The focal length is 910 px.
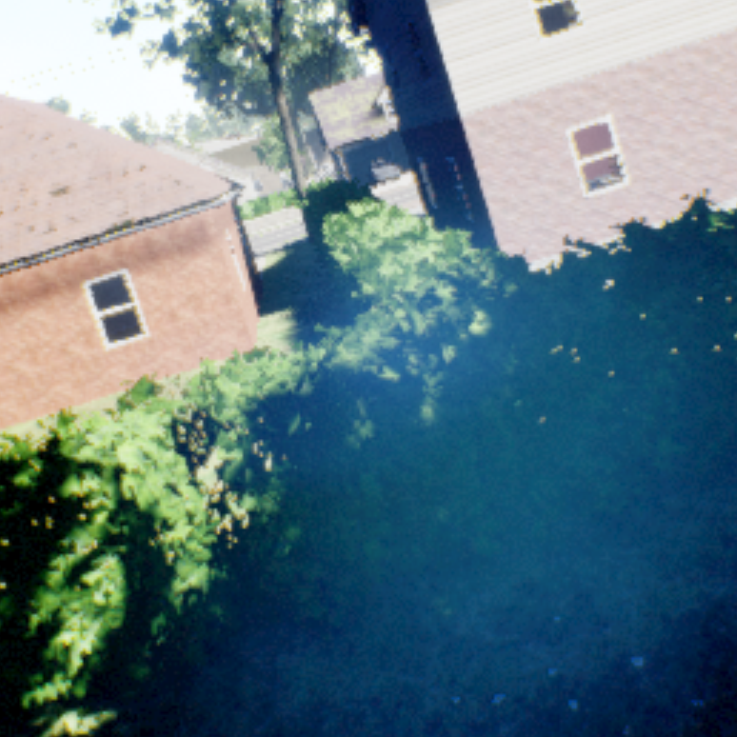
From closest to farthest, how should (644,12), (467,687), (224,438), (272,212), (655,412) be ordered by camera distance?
(467,687), (224,438), (655,412), (644,12), (272,212)

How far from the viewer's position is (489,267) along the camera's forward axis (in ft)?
29.0

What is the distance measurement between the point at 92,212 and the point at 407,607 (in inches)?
560

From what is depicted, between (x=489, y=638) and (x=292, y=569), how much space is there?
5.28 ft

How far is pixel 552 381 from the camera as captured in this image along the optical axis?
7750mm

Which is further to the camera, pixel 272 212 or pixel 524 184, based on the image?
pixel 272 212

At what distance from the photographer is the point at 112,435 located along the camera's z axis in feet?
23.6

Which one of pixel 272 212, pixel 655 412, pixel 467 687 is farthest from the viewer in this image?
pixel 272 212

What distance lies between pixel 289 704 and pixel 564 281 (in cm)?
388

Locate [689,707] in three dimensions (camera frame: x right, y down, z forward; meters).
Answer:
(1.88, 1.96, 5.91)

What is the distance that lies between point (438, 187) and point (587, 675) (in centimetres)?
2031

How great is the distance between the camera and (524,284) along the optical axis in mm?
7852

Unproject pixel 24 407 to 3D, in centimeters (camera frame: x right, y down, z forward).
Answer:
(-763, 80, 1998)

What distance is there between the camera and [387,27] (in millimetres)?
24854

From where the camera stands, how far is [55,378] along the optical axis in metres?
19.9

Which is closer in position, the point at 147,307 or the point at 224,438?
the point at 224,438

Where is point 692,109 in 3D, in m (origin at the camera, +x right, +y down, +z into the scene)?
(7.02, -5.69, 19.89)

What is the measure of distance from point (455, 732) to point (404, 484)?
1.93 meters

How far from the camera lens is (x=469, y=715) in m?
6.39

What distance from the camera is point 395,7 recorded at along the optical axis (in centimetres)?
2251

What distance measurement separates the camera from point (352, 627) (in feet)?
25.8

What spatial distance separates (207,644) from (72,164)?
51.9 feet

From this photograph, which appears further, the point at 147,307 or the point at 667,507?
the point at 147,307
